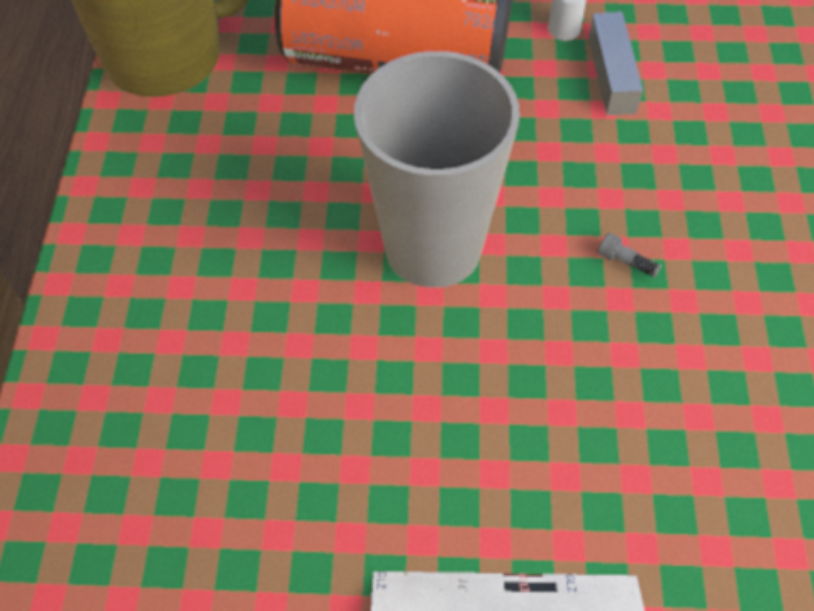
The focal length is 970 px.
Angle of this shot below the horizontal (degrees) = 59
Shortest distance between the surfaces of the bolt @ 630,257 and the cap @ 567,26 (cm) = 15
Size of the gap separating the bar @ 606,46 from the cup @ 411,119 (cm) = 10
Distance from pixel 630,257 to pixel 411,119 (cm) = 13
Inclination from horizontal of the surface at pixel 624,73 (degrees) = 0
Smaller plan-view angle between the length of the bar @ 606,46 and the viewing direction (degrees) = 3
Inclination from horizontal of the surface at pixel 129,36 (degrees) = 87
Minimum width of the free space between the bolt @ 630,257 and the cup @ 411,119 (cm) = 6
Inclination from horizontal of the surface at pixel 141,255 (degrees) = 0
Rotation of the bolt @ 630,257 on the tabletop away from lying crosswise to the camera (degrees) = 35
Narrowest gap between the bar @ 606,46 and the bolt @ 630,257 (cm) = 9
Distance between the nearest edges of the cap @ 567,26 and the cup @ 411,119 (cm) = 14
